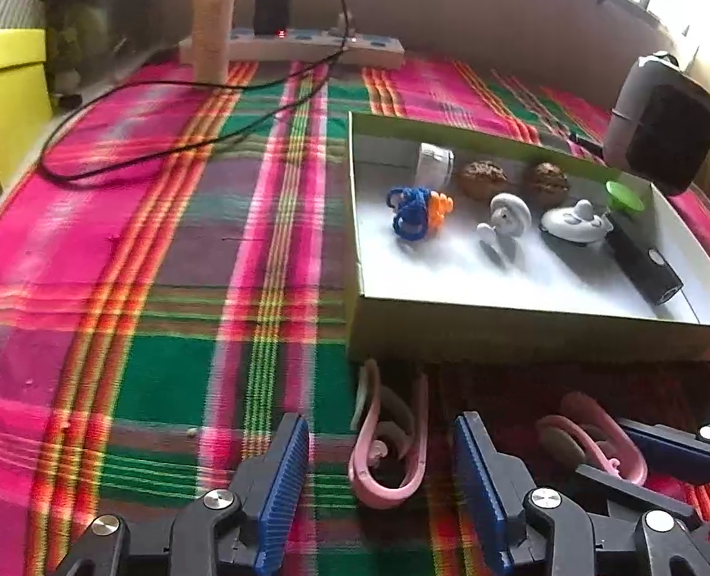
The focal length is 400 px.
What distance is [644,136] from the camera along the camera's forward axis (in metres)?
0.275

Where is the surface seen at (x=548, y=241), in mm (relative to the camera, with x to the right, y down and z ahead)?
(113, -29, 213)

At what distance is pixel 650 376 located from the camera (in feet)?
0.520

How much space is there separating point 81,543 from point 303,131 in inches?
10.34

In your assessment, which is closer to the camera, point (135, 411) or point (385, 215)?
point (135, 411)

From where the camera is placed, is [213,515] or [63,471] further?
[63,471]

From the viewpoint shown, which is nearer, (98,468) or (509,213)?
(98,468)

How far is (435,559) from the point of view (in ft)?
0.331

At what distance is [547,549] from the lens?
0.056 metres

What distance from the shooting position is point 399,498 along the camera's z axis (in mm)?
102

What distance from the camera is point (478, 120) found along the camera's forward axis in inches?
12.69

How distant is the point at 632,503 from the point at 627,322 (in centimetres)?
7.2

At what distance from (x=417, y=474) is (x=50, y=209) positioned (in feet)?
0.804

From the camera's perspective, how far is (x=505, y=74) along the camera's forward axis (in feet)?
1.633

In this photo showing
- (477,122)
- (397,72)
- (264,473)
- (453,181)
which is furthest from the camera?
(397,72)

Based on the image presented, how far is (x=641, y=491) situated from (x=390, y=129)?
0.218m

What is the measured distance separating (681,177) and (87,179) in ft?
1.669

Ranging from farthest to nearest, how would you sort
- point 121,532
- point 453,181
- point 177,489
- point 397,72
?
point 397,72
point 453,181
point 177,489
point 121,532

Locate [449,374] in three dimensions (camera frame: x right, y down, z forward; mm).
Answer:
(36, 33, 148)

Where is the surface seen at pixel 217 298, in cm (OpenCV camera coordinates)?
(-5.8, 0.4, 16.0)

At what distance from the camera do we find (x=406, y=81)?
374 millimetres

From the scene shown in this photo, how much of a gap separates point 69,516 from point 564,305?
0.765ft

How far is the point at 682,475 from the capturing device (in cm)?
9.7
